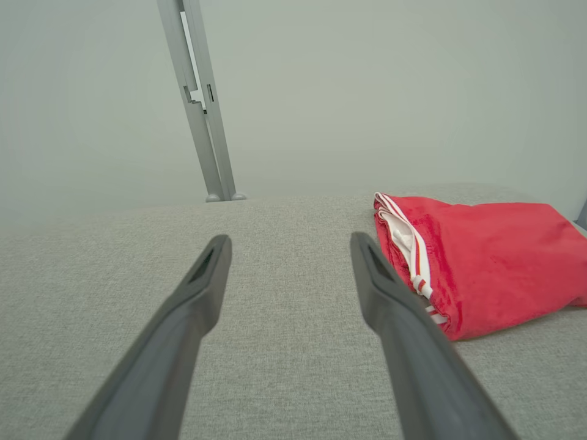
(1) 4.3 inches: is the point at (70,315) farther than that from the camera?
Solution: Yes.
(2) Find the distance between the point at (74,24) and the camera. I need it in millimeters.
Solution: Roughly 575 millimeters.
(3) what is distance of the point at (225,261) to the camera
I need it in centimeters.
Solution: The camera is 9.9 centimeters from the point at (225,261).
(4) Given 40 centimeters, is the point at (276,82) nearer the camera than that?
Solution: No.
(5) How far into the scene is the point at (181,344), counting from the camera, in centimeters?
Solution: Estimated at 6.9 centimeters.
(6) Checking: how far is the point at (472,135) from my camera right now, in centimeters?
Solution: Looks like 69.5 centimeters.
